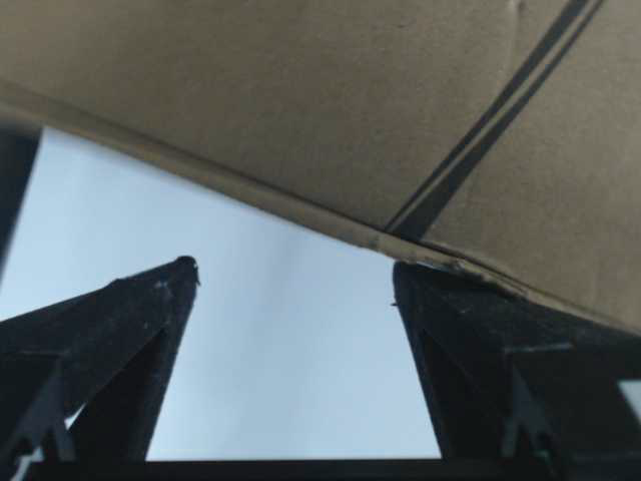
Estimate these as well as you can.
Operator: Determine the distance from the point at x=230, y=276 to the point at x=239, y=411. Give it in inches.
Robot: 1.8 inches.
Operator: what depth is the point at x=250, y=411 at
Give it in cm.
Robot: 21.7 centimetres.
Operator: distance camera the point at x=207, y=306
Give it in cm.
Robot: 21.3 centimetres.
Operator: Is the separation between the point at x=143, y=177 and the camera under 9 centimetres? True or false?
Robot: False.
